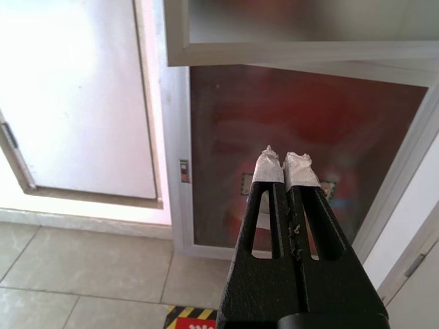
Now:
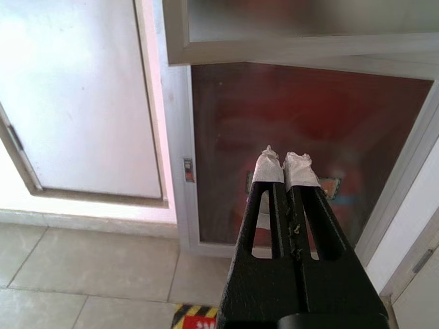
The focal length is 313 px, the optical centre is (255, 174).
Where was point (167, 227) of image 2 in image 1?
[161, 228]
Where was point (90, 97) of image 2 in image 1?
[87, 96]
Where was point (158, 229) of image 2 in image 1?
[152, 230]
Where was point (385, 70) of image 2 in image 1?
[381, 76]
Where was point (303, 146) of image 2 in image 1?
[300, 149]
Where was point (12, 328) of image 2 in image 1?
[1, 328]
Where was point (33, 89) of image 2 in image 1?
[29, 87]
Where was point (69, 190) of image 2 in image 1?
[63, 189]
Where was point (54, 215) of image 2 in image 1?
[47, 214]
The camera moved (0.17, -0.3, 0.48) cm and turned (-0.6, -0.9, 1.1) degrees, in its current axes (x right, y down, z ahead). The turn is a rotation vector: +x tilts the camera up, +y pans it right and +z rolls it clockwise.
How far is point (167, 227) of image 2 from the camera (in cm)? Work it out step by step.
Same point in image 1: (161, 228)
Lens distortion: small
Without the rotation = (161, 228) rotated by (0.6, 0.9, -1.1) degrees = (168, 226)
Disparity in x = 168 - 167 = 1 px, too small to triangulate
Depth: about 133.7 cm
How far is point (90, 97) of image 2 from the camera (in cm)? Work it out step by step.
Same point in image 1: (87, 96)
Lens distortion: small
Without the rotation = (87, 96) rotated by (0.6, 0.9, -1.1) degrees = (91, 96)
Disparity in x = 91 - 90 = 1 px, too small to triangulate
Depth: about 100.1 cm
